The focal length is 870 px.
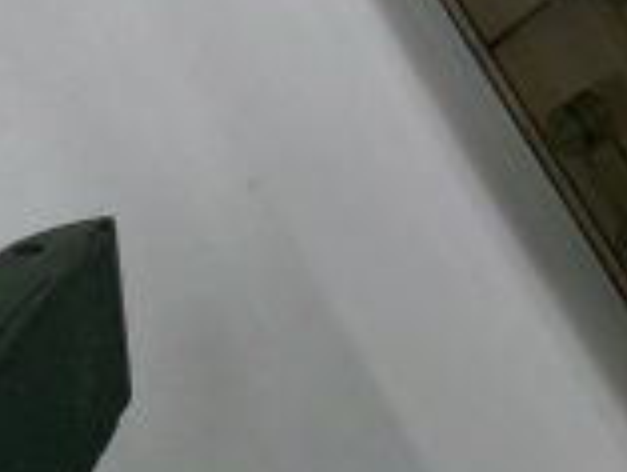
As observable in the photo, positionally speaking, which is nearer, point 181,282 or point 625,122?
point 181,282

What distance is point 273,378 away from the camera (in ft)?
0.441

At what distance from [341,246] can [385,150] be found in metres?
0.022

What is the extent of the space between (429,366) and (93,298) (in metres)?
0.074

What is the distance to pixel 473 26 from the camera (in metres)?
0.175

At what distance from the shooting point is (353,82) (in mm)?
161

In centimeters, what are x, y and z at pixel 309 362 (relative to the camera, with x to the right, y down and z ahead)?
(0.0, 2.0, 13.8)

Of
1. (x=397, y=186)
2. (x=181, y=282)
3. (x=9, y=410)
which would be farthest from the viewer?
(x=397, y=186)

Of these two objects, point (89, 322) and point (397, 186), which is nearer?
point (89, 322)

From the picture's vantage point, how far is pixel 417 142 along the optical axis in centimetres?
16.3

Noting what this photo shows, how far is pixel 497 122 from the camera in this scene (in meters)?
0.175

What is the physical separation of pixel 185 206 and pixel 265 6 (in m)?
0.043

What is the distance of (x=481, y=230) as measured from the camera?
164 mm

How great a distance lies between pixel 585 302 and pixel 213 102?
3.27 inches

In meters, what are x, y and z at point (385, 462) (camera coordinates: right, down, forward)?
(0.012, 0.036, 0.139)

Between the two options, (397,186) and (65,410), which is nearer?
(65,410)

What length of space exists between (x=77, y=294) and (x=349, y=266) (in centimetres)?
6.8

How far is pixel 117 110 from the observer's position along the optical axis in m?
0.137

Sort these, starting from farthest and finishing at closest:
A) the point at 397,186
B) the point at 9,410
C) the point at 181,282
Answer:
the point at 397,186
the point at 181,282
the point at 9,410

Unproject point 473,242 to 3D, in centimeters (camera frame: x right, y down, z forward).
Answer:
(3.0, 0.1, 16.2)

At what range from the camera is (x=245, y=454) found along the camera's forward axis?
0.129 meters

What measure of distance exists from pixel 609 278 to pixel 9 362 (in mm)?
134

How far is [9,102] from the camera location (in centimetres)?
12.9
